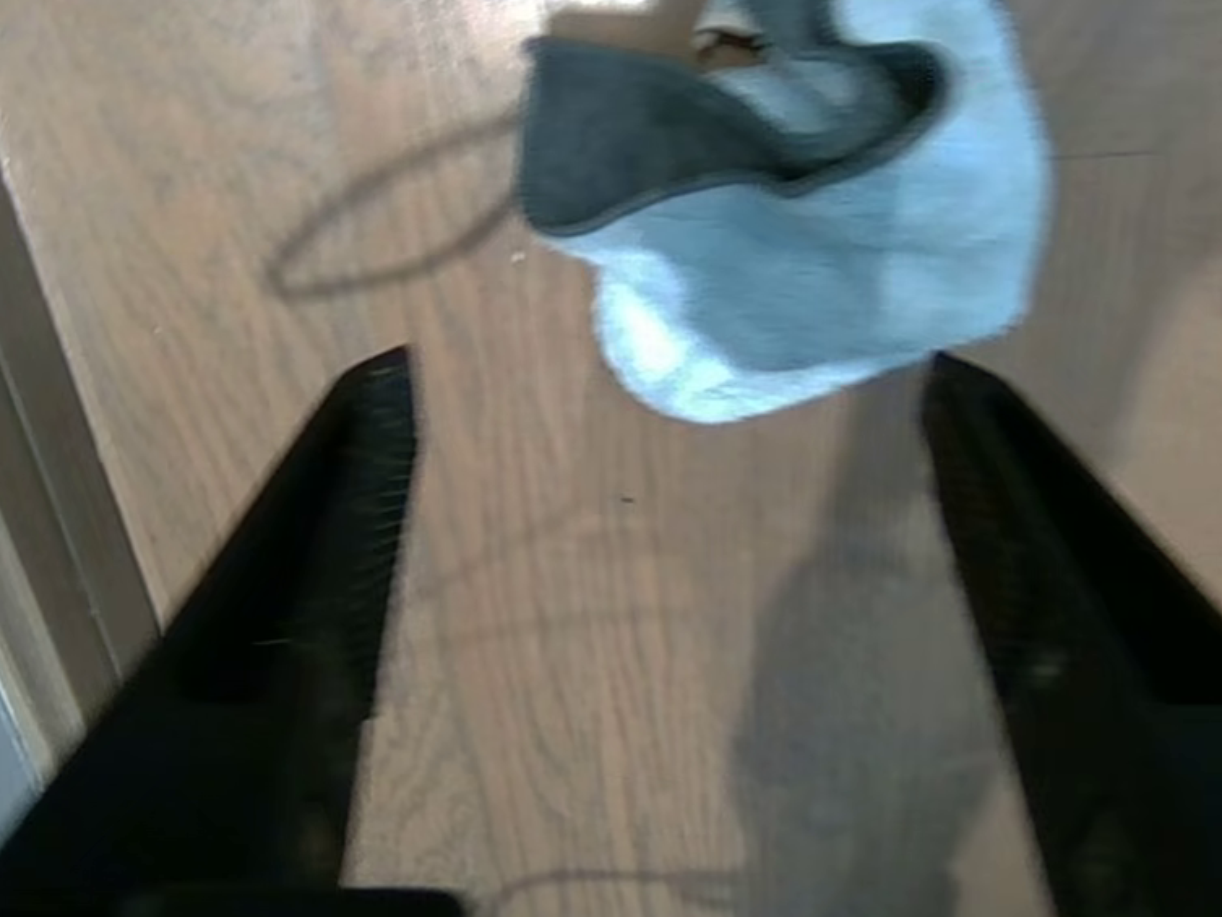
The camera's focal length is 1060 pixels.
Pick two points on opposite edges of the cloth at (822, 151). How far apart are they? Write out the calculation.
Actual span: about 13.8 cm
Edges: (546, 240), (1028, 85)
Span in the image = sqrt((1028 - 546)^2 + (240 - 85)^2) = 506 px
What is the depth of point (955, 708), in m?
0.424
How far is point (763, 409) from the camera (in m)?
0.353
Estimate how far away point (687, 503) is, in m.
0.390
